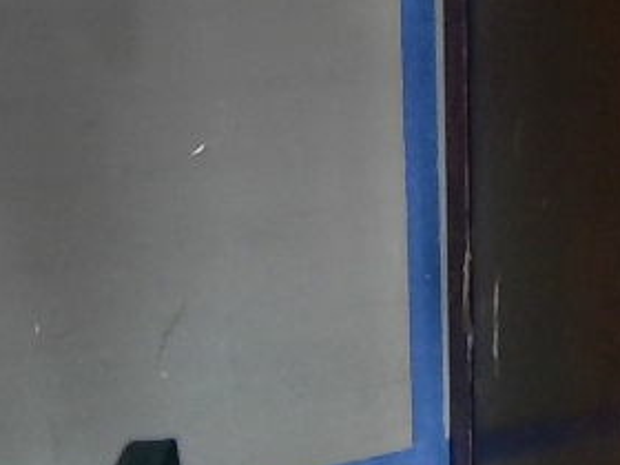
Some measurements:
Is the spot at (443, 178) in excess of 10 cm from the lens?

yep

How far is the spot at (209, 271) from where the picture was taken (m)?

I'd estimate 0.272 m.

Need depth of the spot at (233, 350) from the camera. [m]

Its depth is about 0.280 m.

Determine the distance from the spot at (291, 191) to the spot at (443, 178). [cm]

Roughly 4.2 cm in a straight line.

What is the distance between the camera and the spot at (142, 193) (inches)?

Around 10.3 in.

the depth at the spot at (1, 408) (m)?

The depth is 0.267 m.

